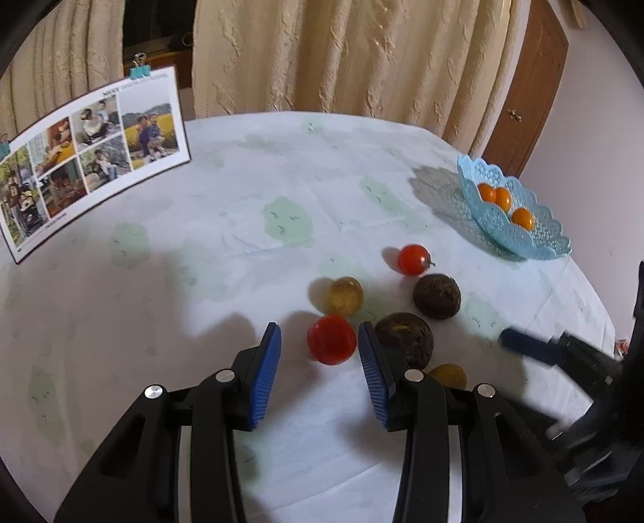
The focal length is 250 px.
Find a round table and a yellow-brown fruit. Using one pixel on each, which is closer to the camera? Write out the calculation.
Round table: pixel (242, 193), depth ≈ 24.0 cm
Yellow-brown fruit: pixel (344, 296), depth ≈ 15.4 cm
Depths: 15.4 < 24.0
Closer to the camera: yellow-brown fruit
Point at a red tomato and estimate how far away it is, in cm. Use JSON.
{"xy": [331, 339], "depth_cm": 12.9}
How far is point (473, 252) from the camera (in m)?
0.237
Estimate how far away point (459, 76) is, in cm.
59.2
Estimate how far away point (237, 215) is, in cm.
21.8
